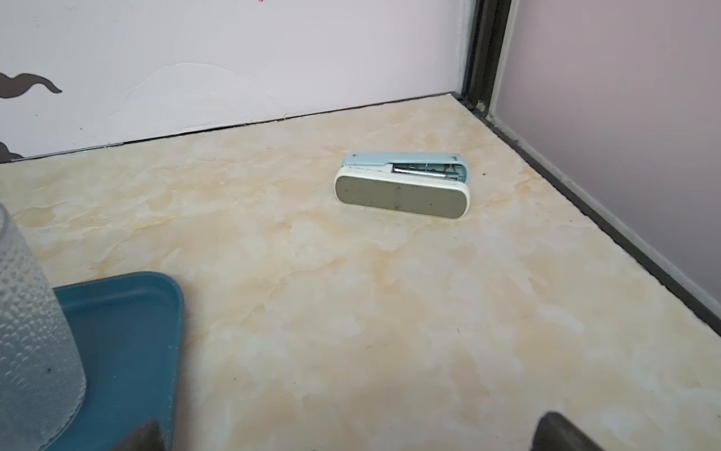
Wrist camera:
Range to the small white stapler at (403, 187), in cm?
29.9 centimeters
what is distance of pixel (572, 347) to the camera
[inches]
8.8 inches
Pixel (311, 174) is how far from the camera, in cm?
36.1 centimeters
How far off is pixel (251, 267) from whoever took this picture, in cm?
27.3 centimeters
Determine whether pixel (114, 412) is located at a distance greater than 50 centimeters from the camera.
no
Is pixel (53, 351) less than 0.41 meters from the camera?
yes
